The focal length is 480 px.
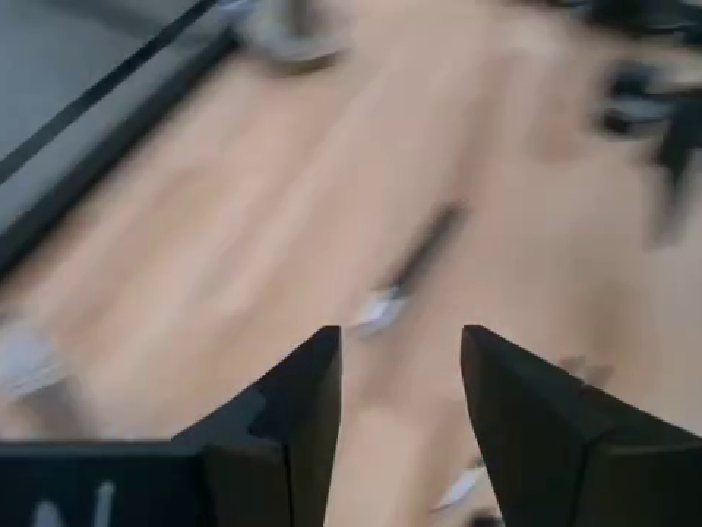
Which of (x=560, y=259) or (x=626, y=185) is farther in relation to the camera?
(x=626, y=185)

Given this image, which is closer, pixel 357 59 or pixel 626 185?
pixel 626 185

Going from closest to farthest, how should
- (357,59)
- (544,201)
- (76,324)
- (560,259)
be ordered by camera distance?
(76,324)
(560,259)
(544,201)
(357,59)

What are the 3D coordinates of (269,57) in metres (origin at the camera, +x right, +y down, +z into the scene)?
(-0.080, -0.203, 0.470)

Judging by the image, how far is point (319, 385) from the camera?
7.6 centimetres

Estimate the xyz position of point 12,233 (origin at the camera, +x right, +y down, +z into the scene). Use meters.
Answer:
(-0.233, -0.021, 0.329)

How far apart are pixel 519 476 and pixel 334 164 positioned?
350 millimetres

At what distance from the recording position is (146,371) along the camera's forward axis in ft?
0.975

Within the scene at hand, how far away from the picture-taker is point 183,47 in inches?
17.89

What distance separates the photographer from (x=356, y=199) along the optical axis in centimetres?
38.3

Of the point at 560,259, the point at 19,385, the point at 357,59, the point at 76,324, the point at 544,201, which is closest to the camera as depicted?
the point at 19,385

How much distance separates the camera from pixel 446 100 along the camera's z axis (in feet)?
1.503

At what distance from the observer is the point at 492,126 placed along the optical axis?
17.42 inches

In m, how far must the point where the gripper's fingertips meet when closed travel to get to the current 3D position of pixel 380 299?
0.226

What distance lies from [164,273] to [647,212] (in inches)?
15.43

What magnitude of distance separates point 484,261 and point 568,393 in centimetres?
29.7

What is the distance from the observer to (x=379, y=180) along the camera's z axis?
397 millimetres

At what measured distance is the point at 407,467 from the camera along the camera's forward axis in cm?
27.6

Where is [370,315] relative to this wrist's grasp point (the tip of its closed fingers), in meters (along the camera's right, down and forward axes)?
(0.001, 0.016, 0.219)

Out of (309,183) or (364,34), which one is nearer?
(309,183)

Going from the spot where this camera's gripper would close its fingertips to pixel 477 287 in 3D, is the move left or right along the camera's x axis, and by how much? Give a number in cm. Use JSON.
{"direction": "right", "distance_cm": 8.0}

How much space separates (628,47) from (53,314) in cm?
62.1

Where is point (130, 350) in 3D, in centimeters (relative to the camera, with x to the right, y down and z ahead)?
(-14.0, 5.6, 30.4)

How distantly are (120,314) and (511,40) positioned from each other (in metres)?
0.480

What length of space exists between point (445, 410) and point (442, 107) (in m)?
0.289

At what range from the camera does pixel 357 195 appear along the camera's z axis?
0.386 meters

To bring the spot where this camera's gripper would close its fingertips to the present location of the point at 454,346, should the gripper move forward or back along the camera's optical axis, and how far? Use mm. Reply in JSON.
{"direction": "forward", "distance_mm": 211}
